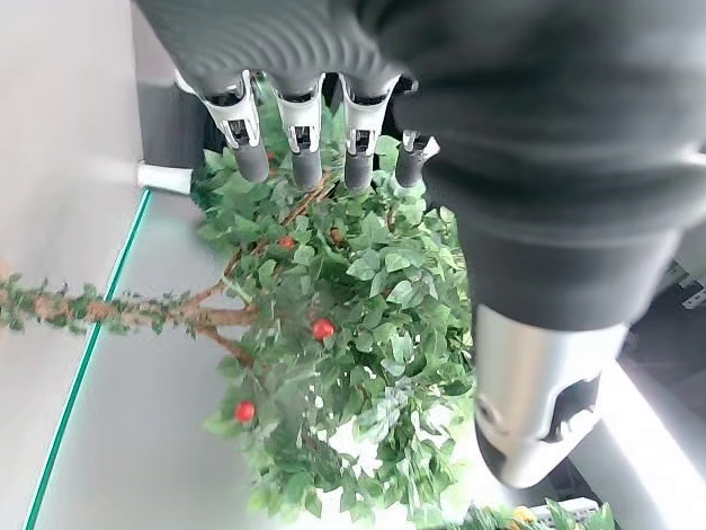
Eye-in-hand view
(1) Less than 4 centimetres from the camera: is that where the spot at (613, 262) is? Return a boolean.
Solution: false
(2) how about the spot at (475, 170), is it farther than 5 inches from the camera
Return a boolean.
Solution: false
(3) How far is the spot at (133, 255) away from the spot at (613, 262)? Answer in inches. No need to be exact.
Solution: 46 inches
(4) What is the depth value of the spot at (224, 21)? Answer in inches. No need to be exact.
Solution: 3 inches
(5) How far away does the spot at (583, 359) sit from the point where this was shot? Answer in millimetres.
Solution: 76 millimetres
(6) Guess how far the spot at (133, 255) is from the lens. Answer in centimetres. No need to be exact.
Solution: 102 centimetres
